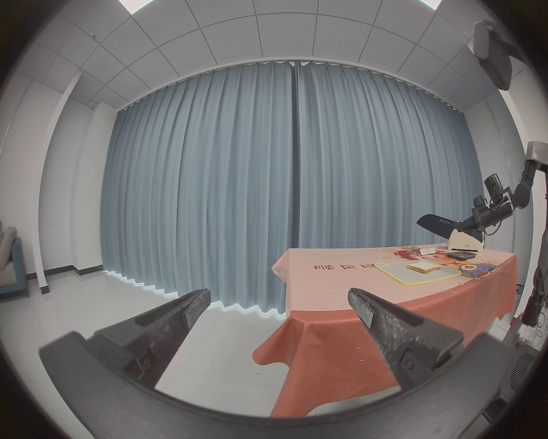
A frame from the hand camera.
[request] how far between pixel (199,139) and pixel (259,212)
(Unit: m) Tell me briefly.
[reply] Straight line: 1.03 m.
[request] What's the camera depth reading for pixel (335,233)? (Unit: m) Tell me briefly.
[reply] 1.29 m, roughly.
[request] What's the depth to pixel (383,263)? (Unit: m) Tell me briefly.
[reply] Close to 0.44 m.
